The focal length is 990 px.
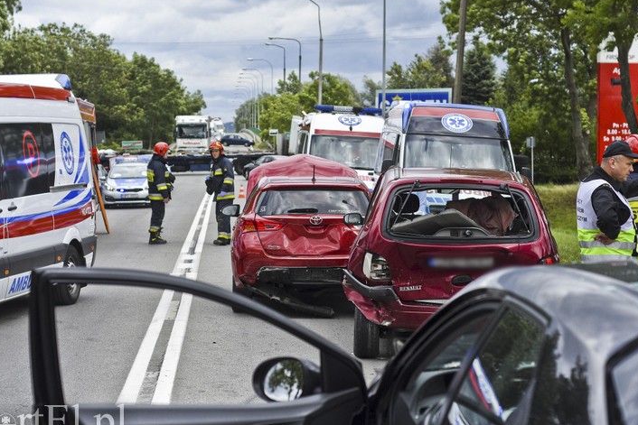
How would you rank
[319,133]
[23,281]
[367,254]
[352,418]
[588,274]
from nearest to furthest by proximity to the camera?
[588,274] → [352,418] → [367,254] → [23,281] → [319,133]

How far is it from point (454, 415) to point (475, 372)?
0.43ft

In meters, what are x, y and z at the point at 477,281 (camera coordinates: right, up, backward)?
(0.43, -0.19, -2.68)

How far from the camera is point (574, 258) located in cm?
1594

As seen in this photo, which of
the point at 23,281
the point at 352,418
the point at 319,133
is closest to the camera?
the point at 352,418

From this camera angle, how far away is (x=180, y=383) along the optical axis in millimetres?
7179

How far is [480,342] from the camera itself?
2.49 metres

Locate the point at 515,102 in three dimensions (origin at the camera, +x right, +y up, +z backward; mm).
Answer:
(13351, 7489, -67165)

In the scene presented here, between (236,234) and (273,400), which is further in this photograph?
(236,234)

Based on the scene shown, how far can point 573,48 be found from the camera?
40.0 meters

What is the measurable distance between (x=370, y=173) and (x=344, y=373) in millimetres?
19640

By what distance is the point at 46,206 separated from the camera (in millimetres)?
10805

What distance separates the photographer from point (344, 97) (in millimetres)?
75394

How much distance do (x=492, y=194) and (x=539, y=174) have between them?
36197 mm

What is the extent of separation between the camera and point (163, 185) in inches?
752

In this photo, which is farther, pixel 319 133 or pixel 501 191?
pixel 319 133

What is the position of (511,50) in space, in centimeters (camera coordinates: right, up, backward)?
(698, 592, -3598)

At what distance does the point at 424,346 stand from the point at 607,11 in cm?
1478

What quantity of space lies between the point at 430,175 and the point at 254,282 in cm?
290

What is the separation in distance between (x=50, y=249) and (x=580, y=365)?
9.67 metres

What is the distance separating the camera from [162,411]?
2867 millimetres

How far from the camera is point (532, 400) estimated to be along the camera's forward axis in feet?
6.81

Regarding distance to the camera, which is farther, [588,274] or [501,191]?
[501,191]
